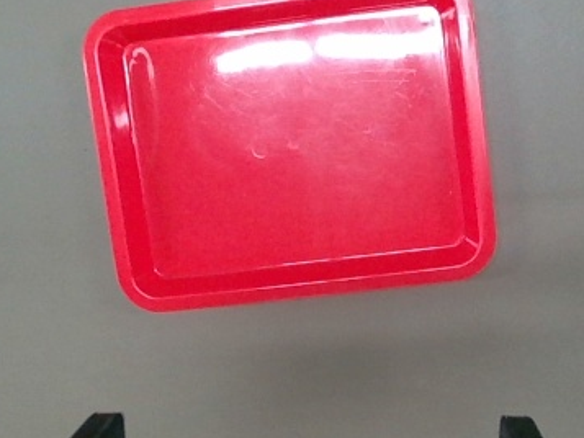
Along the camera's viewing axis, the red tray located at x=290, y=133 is 22 inches out.
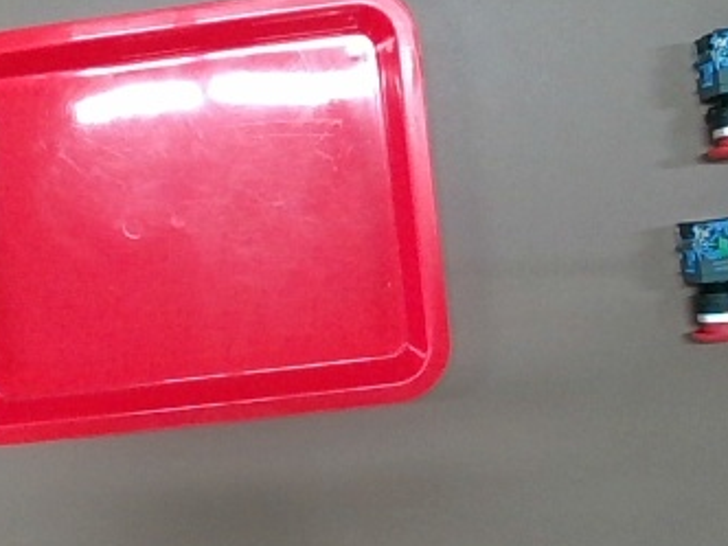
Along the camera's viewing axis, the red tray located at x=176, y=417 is 21 inches out.
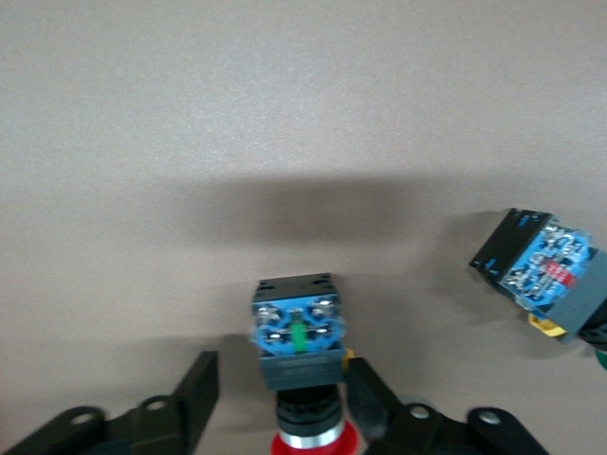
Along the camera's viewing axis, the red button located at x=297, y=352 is 6 inches out.
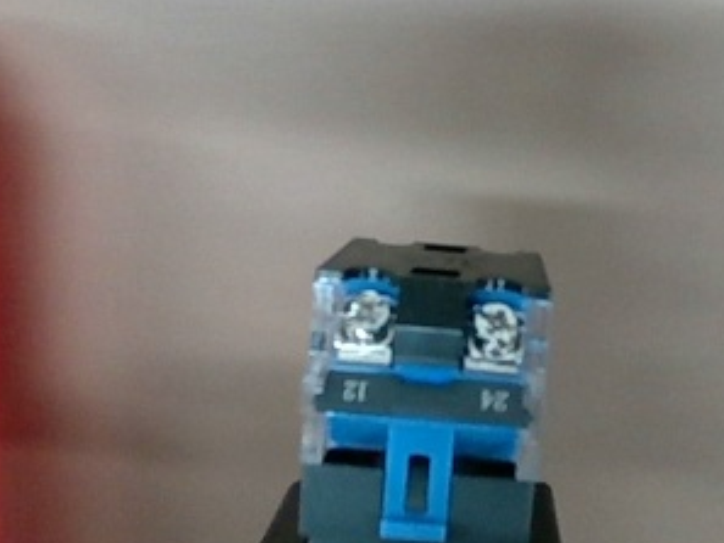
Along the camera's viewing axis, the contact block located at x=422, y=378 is 5 inches out.
